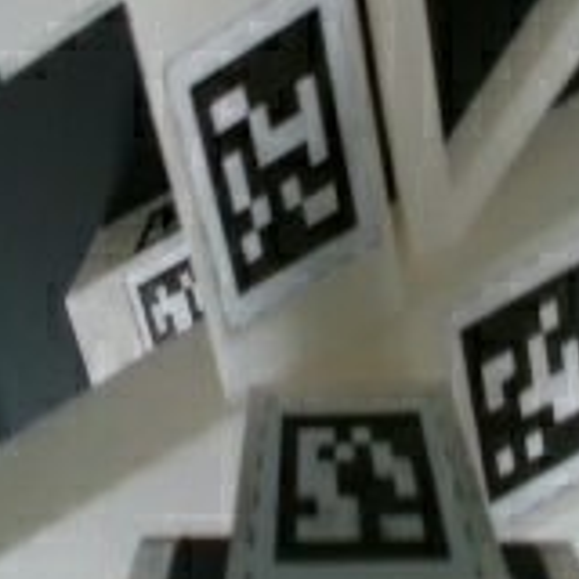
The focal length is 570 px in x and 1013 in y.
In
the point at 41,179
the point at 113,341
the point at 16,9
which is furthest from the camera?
the point at 41,179

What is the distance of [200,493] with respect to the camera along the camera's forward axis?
98mm

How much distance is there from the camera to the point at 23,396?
21.1 centimetres

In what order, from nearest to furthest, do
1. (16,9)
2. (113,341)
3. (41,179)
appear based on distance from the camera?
(16,9), (113,341), (41,179)

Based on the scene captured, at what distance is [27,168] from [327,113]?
0.142m

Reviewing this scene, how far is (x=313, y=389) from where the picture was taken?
93mm

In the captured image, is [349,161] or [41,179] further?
[41,179]

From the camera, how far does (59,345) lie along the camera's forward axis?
20.6 cm

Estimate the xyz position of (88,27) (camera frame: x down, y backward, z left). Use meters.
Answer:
(-0.046, -0.181, 0.063)

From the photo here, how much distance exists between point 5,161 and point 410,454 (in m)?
0.164

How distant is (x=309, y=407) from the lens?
0.265ft

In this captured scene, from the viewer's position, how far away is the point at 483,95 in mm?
99

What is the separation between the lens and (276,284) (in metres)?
0.090

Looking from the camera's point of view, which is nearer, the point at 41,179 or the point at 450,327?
the point at 450,327

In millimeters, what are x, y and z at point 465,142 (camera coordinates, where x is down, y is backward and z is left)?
(-14, -97, -30)

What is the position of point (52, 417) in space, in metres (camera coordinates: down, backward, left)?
(0.015, -0.126, 0.051)

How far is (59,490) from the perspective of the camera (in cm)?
10.5

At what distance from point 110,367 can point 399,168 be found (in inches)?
4.30

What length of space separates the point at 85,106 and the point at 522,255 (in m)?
0.145

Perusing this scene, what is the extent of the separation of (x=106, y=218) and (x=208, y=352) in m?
0.097

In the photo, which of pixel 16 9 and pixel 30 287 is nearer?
pixel 16 9

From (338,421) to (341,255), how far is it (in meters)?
0.017

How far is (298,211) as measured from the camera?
0.087 m
